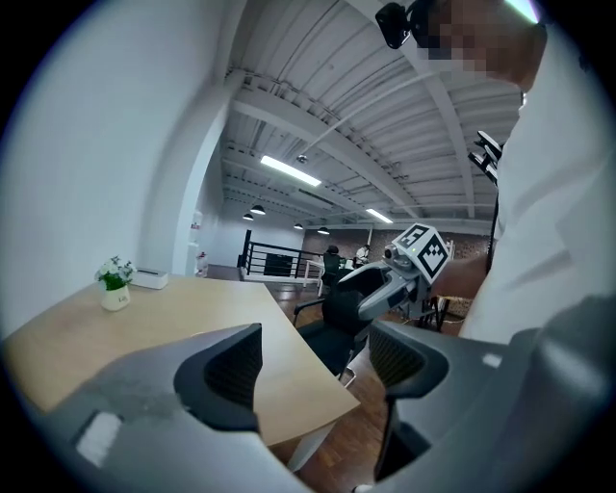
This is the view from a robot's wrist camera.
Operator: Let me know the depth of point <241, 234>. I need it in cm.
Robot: 378.4 cm
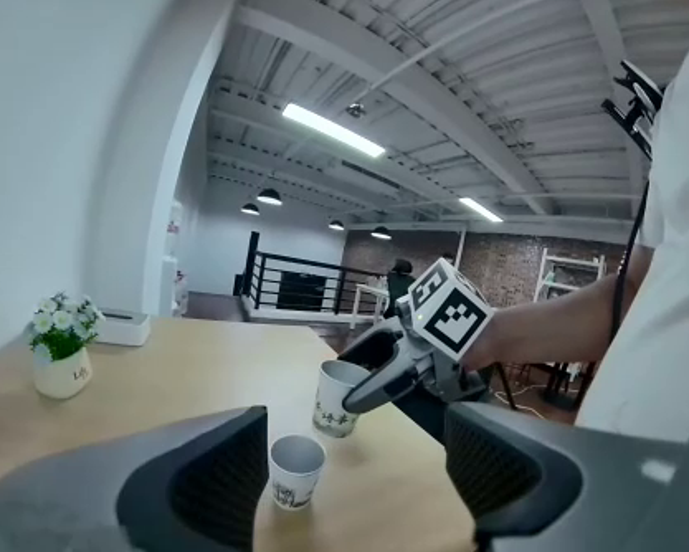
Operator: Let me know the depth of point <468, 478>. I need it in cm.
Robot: 8.3 cm
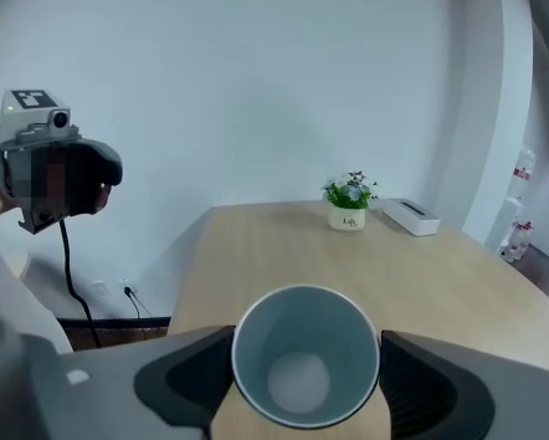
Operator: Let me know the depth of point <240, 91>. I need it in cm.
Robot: 60.1 cm
